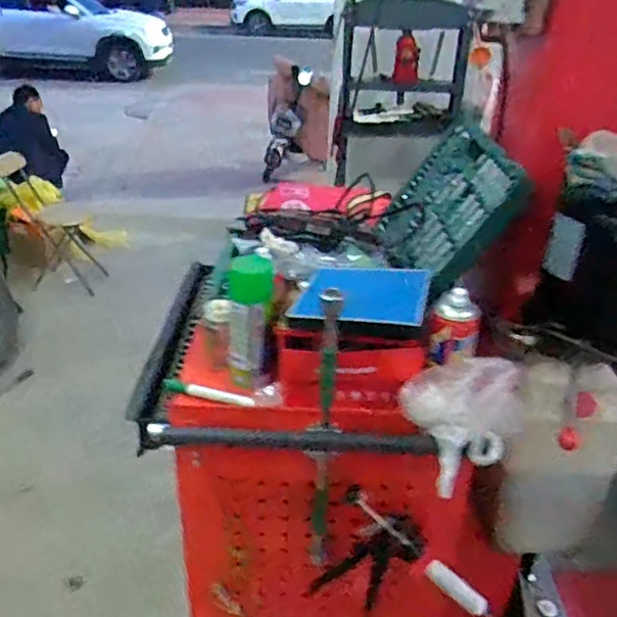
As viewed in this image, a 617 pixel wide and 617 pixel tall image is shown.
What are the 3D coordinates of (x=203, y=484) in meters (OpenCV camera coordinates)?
(-0.163, 0.275, 0.940)

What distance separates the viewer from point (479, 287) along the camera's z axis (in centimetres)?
107.0

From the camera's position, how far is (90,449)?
6.978 ft

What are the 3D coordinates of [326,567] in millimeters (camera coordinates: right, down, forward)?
(30, 431, 1003)

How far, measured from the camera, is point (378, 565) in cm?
98.5

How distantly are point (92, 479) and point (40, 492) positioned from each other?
168mm

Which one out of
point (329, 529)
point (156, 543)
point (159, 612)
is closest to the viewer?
point (329, 529)

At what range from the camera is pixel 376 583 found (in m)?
1.00

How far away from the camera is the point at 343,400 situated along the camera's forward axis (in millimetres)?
864

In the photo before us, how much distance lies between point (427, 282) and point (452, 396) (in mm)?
186

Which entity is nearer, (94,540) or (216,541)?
(216,541)

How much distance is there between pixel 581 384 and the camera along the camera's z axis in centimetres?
101.7

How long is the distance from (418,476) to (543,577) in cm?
87.6

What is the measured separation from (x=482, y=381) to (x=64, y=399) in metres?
1.77

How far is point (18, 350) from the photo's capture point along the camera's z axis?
2.70 m

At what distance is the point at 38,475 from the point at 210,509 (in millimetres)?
1339

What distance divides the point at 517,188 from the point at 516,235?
88mm

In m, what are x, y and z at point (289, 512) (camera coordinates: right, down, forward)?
(-0.030, 0.323, 0.955)

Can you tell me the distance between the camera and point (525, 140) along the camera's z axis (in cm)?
107.1

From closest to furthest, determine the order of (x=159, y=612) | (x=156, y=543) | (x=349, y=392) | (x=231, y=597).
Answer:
(x=349, y=392) < (x=231, y=597) < (x=159, y=612) < (x=156, y=543)

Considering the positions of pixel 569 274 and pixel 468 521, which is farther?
pixel 468 521

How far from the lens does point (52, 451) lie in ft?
6.83

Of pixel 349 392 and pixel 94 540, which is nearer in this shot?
pixel 349 392
